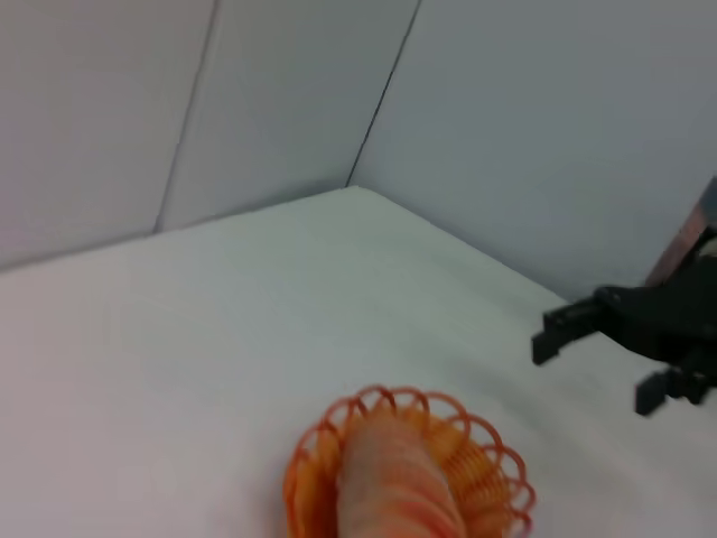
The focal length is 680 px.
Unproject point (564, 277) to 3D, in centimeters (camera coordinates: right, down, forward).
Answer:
(25.7, 0.7, 82.7)

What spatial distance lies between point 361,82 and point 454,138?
0.143m

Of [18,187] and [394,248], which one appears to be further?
[394,248]

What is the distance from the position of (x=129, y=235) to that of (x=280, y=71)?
0.674 ft

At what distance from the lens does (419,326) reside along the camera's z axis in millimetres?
615

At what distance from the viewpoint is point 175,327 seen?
18.57 inches

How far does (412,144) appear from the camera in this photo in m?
0.886

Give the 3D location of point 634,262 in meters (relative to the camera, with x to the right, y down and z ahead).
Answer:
(0.323, -0.010, 0.784)

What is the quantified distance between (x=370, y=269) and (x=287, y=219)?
107 mm

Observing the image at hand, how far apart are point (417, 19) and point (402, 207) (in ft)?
0.762

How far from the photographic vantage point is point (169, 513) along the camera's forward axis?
13.23 inches

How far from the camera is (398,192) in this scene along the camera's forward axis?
2.988 ft

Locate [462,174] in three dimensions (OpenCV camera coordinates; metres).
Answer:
(0.140, -0.124, 0.863)

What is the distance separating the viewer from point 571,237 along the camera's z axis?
81.1 cm

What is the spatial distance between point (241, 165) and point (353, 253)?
0.472 ft

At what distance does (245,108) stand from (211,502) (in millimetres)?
370

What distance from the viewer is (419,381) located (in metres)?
0.532

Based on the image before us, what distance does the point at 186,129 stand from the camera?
556 mm

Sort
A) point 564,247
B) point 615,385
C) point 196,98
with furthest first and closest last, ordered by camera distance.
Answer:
point 564,247, point 615,385, point 196,98

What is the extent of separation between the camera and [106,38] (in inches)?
17.34

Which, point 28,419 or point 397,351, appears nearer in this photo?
point 28,419

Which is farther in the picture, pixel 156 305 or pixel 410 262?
pixel 410 262

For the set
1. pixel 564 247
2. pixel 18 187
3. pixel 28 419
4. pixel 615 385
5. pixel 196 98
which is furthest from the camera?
pixel 564 247
